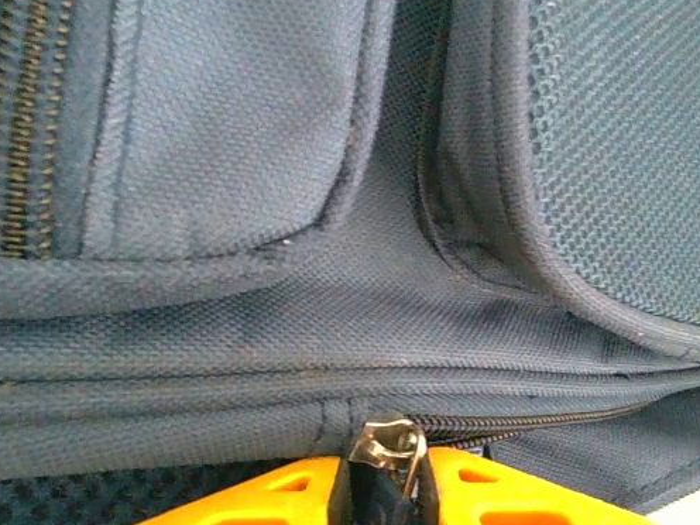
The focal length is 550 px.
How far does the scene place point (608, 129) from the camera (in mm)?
91

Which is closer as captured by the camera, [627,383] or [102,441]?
[102,441]

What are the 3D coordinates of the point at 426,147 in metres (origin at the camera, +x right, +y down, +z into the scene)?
(0.012, -0.018, 0.086)

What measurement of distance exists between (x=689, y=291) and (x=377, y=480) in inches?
2.84

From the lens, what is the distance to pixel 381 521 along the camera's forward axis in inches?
3.10

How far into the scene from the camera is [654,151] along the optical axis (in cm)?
9.8

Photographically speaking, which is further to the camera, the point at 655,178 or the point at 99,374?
the point at 655,178

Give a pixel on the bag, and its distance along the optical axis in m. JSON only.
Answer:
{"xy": [240, 136], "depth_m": 0.066}

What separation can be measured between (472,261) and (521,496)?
3.7 centimetres

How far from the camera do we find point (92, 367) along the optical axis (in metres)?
0.065

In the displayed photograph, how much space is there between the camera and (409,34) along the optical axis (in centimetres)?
8.0

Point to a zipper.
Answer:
(549, 422)

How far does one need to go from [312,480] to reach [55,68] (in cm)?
6.0

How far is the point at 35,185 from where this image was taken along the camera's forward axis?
57 millimetres

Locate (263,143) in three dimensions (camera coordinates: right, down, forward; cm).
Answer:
(-1.0, -1.4, 6.7)

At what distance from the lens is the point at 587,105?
0.087 meters

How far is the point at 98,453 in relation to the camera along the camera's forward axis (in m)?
0.069

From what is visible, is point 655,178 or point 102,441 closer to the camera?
point 102,441

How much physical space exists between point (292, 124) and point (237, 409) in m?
0.039
